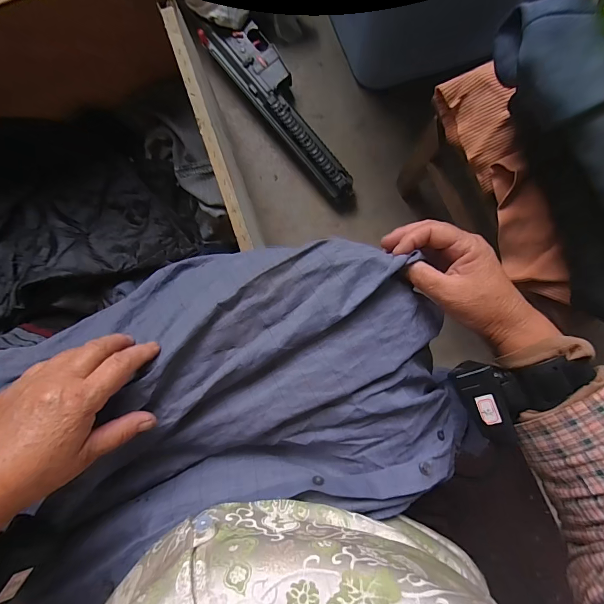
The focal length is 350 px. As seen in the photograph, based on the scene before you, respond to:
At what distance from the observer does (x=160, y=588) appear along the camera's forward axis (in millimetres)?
203

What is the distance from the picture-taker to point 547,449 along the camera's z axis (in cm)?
27.8

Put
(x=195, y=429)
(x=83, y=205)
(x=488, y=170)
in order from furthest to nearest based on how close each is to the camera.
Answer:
1. (x=83, y=205)
2. (x=488, y=170)
3. (x=195, y=429)

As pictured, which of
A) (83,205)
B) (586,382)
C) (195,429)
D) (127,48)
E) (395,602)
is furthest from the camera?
(83,205)

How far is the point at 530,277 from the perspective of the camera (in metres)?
0.413

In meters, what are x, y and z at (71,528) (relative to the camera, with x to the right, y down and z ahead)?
(-0.203, 0.199, 0.306)

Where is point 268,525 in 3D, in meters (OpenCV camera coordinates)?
(-0.024, 0.159, 0.248)

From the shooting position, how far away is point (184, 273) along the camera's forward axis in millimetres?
354

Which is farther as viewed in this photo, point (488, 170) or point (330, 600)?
point (488, 170)

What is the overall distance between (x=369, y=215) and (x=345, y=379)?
521mm

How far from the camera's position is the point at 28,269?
60.1 cm

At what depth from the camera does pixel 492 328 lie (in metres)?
0.296

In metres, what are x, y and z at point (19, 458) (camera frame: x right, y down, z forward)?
(-0.183, 0.102, 0.225)

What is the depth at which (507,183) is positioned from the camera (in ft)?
1.304

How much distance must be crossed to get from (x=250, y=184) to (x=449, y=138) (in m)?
0.435

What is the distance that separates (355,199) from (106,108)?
19.79 inches

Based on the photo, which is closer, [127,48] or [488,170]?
[488,170]

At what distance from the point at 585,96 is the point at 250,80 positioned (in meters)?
0.623

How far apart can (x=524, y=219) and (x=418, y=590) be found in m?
0.391

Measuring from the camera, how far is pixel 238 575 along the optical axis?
197mm

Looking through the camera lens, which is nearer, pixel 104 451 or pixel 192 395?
pixel 104 451

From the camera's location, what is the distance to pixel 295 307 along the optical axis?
307mm

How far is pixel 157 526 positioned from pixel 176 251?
1.497 ft
